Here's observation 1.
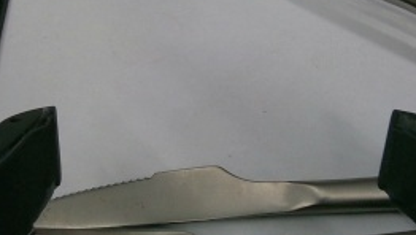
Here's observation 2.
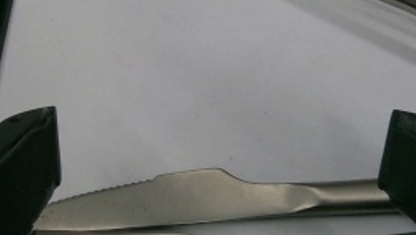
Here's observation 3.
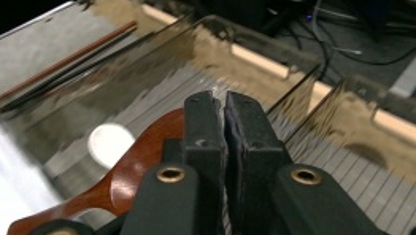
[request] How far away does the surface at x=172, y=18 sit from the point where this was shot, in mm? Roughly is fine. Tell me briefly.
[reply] About 475 millimeters from the camera.
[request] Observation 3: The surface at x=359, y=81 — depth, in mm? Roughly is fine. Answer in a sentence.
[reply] Its depth is about 333 millimeters.
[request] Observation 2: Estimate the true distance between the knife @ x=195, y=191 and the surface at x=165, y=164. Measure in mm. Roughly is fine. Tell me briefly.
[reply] 17 millimeters or so.
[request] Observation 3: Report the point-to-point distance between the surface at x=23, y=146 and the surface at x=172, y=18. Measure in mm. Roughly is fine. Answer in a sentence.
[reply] It comes to 257 millimeters.
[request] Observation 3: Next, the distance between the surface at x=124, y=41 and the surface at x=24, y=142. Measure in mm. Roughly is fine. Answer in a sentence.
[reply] It comes to 236 millimeters.
